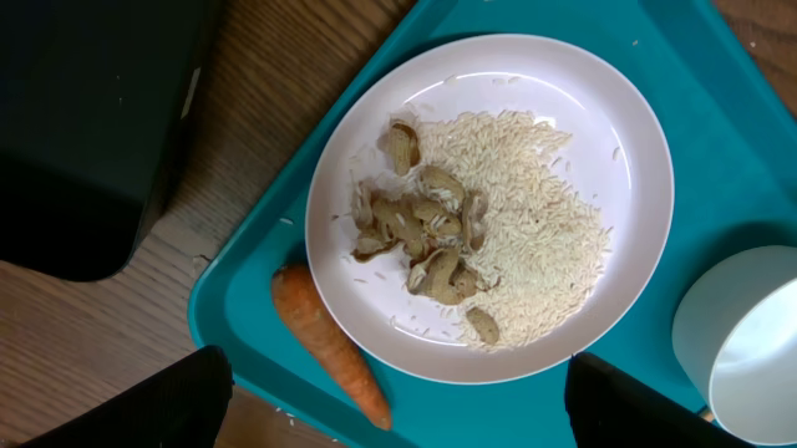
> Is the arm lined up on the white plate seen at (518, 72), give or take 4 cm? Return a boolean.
False
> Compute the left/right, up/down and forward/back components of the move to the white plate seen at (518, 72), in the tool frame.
5.6 cm right; 5.3 cm up; 13.3 cm forward
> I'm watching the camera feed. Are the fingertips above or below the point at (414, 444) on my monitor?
Above
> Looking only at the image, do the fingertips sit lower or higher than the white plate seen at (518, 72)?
Lower
